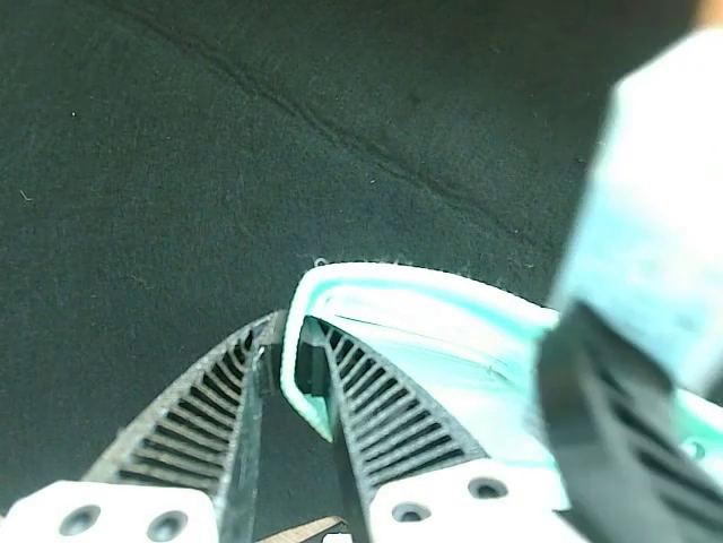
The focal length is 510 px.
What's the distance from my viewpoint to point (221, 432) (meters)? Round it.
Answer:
Point (221, 432) sits about 0.09 m away.
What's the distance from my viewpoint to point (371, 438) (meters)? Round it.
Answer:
Point (371, 438) sits about 0.09 m away.
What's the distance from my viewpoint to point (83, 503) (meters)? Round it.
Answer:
Point (83, 503) sits about 0.07 m away.
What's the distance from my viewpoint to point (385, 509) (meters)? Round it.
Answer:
Point (385, 509) sits about 0.07 m away.
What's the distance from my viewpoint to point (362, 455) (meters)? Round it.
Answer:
Point (362, 455) sits about 0.09 m away.
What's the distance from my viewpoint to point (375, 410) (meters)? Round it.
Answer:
Point (375, 410) sits about 0.10 m away.
